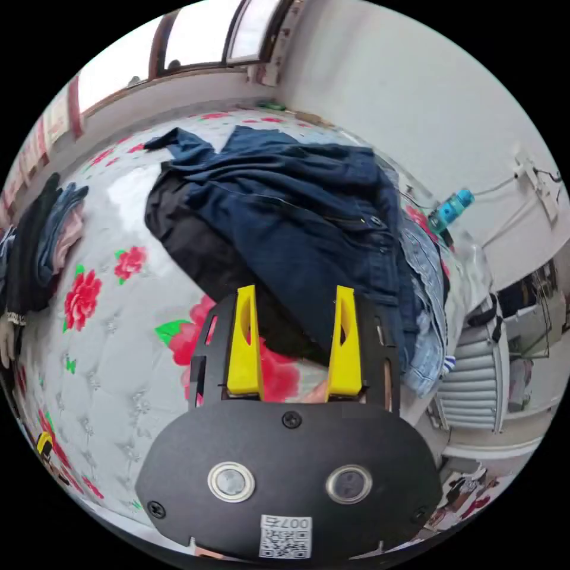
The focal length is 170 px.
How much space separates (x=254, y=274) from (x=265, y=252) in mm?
38

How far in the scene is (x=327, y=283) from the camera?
0.264 meters

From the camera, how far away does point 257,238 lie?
9.23 inches

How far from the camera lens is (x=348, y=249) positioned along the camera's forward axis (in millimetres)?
282

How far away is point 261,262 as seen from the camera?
0.231m

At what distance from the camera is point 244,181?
31.1cm

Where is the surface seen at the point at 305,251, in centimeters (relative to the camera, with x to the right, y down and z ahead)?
(3.1, -6.6, 27.1)

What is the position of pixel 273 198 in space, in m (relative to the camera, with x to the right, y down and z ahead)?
(-0.025, -0.176, 0.288)

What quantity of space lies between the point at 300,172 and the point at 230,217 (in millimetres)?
188

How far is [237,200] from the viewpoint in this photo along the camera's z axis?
0.289m

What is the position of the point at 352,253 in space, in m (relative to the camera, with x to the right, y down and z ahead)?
(0.119, -0.067, 0.281)

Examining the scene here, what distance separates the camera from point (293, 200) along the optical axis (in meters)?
0.295

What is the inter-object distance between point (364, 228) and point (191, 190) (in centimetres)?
39.6

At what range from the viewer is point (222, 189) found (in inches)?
12.38

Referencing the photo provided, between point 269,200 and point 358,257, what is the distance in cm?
19.5

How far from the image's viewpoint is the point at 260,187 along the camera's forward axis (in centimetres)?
30.4

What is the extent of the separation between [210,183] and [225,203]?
108 millimetres
